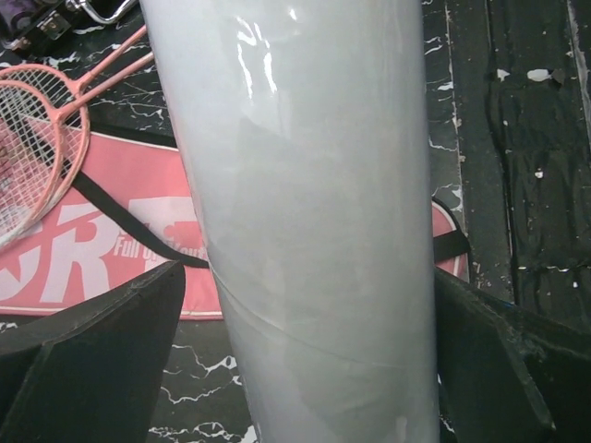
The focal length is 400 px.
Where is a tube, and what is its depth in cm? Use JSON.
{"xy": [319, 212], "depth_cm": 9.6}
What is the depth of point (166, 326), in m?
0.133
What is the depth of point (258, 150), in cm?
9.2
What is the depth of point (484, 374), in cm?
9.6
